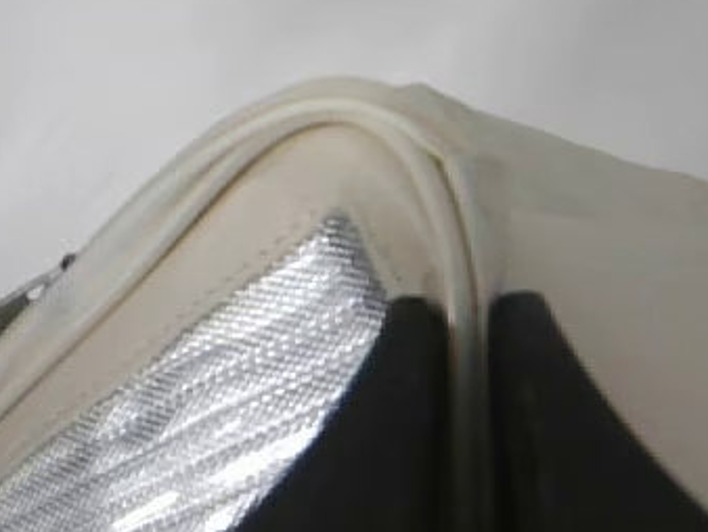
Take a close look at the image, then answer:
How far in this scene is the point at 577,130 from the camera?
26.6cm

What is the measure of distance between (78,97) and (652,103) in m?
0.257

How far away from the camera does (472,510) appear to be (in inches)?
3.82

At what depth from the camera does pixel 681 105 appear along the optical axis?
24.9cm

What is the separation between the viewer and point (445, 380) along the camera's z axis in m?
0.102

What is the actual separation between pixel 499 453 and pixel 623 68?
7.48 inches

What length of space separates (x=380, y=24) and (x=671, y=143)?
0.116 metres

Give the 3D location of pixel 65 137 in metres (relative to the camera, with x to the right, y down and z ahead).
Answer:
(-0.114, -0.052, 0.426)

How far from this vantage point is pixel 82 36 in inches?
17.28

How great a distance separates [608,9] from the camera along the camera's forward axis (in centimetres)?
27.0

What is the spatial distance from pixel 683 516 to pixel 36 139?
40.2cm

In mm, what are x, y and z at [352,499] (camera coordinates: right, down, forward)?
(0, 18, 81)

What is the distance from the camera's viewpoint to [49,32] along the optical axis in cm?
45.8

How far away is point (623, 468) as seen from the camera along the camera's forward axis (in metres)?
0.082

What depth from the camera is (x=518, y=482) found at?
0.084m

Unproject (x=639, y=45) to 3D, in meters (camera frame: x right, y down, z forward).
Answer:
(0.075, -0.058, 0.261)
